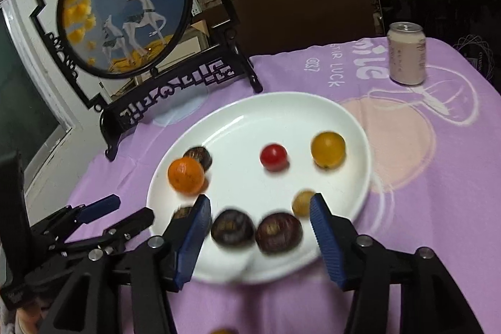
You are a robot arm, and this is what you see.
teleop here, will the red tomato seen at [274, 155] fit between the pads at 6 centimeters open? yes
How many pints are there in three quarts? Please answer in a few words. Six pints
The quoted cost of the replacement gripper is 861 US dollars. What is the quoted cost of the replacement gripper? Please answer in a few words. 861 US dollars
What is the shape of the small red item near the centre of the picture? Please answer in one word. Round
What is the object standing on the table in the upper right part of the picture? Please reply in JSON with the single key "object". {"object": "can"}
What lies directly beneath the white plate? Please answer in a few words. A purple tablecloth
